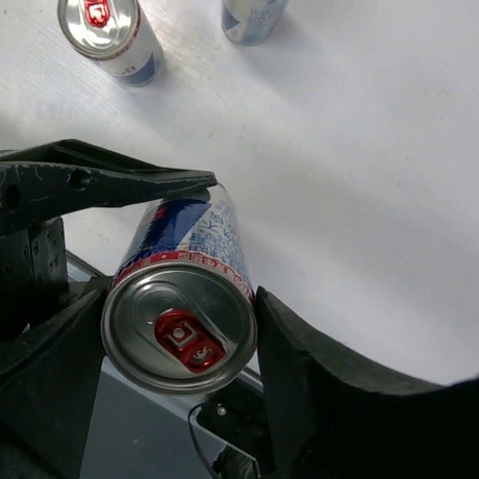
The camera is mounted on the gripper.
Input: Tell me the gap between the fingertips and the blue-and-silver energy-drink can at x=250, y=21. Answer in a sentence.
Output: The blue-and-silver energy-drink can at x=250, y=21 is 25.1 cm away.
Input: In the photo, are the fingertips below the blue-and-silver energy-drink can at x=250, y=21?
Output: Yes.
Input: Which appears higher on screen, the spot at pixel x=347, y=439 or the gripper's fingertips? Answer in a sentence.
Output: In the photo, the gripper's fingertips appear higher than the spot at pixel x=347, y=439.
